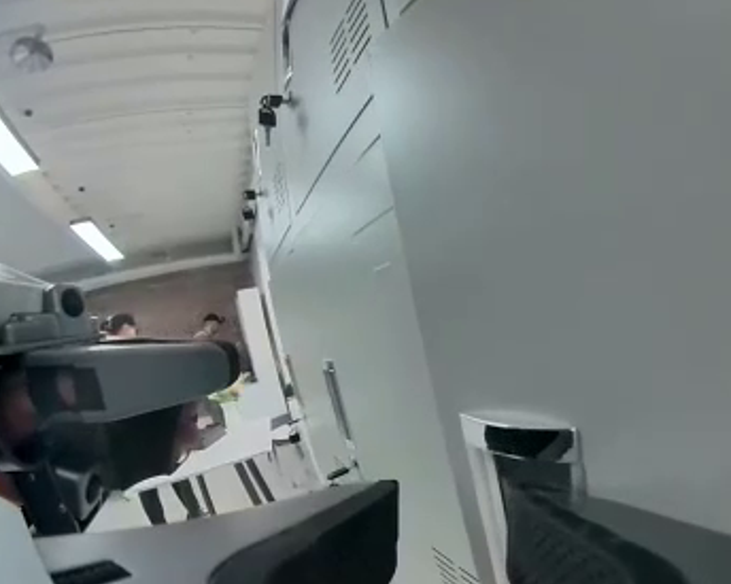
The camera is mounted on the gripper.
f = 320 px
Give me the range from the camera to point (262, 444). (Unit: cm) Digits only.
166.1
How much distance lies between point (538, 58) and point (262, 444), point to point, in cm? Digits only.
192.2
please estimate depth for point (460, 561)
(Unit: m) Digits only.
0.190
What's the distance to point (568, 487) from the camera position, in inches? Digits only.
3.3
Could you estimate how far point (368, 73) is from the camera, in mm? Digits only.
200
